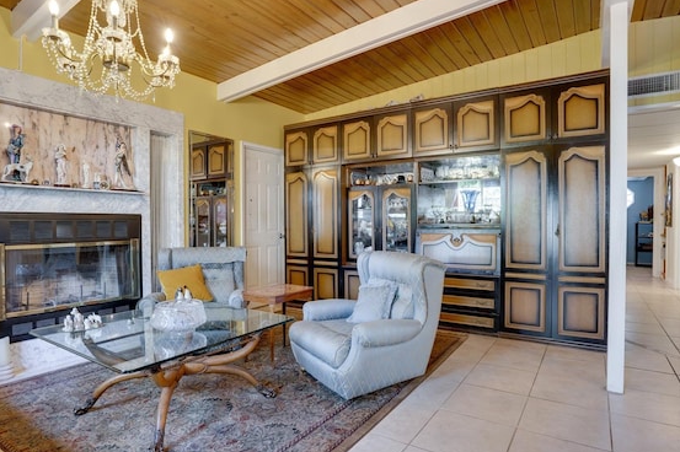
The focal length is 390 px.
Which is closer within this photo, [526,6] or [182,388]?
[182,388]

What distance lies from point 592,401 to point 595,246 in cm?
157

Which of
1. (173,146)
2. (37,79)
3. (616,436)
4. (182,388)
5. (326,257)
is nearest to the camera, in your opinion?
(616,436)

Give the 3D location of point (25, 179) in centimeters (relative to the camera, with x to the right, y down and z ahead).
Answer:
(-260, -38, 329)

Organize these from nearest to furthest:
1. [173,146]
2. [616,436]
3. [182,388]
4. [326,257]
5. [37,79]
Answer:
[616,436] → [182,388] → [37,79] → [173,146] → [326,257]

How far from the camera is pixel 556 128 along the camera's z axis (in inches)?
145

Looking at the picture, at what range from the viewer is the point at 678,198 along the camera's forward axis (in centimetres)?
635

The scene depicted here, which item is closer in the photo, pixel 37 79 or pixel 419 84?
pixel 37 79

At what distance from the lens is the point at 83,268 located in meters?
3.74

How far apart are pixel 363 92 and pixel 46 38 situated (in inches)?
154

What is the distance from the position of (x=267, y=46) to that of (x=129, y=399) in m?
3.35

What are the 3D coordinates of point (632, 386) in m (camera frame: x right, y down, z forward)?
(2.11, 1.16, 2.72)

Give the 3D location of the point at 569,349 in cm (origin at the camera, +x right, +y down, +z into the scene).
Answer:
(216, 116, 355)

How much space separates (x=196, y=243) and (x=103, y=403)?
2.39 metres

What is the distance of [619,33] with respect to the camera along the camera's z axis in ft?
8.52

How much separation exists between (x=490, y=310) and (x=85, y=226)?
405 centimetres

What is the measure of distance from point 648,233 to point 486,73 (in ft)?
26.8

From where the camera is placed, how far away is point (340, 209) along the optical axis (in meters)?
5.08

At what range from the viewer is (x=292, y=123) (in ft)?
19.6

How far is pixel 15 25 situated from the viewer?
3.18 m

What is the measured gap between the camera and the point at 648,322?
4.44 m

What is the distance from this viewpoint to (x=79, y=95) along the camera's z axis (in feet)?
11.8

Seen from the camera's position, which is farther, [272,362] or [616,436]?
[272,362]
